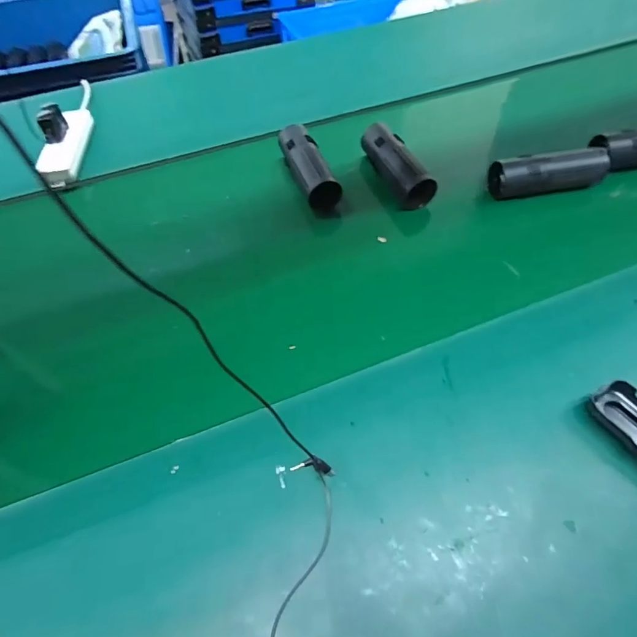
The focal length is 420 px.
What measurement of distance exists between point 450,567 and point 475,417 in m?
0.150

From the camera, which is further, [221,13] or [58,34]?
[221,13]

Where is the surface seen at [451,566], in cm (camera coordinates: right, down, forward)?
(11.8, 21.9, 36.9)

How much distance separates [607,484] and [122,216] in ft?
2.296

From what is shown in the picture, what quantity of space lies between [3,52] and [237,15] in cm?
79.5

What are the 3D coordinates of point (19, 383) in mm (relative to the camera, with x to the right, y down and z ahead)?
(-576, 126, 802)

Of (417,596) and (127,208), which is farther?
(127,208)

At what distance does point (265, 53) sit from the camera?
1359mm

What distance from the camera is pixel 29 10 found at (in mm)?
1238

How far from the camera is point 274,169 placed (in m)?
0.699

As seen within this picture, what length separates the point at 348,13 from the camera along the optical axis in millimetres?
1620

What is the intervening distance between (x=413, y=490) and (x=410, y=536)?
0.041 meters

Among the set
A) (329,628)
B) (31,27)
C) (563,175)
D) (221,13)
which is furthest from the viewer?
(221,13)

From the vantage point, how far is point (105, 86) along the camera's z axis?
1.007 meters

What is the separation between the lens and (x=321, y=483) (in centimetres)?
40.7

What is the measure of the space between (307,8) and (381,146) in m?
1.319

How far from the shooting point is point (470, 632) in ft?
1.160

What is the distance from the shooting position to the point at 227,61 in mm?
1288

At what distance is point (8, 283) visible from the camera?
0.787 m

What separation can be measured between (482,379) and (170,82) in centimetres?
115.7

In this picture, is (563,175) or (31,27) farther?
(31,27)

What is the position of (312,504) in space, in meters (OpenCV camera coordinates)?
(-0.006, 0.178, 0.399)

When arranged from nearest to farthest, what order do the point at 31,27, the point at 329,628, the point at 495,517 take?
the point at 329,628 → the point at 495,517 → the point at 31,27
